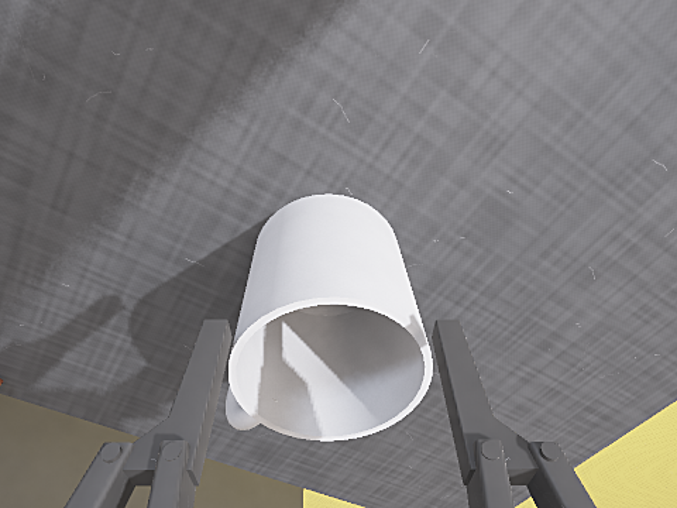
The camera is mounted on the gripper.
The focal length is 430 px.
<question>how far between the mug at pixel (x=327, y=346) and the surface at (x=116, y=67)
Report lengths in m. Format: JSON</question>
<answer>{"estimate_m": 0.161}</answer>
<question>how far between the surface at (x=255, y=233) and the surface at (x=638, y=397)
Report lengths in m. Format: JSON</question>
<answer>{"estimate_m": 0.289}</answer>
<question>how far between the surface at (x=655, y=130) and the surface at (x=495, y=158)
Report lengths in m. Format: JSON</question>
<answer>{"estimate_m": 0.074}</answer>
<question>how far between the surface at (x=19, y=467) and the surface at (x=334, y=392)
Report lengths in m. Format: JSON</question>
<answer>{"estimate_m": 0.552}</answer>
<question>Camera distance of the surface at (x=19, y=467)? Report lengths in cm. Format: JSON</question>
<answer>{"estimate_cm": 53.5}</answer>
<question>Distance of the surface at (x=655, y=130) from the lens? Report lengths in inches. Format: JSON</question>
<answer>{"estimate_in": 8.0}</answer>
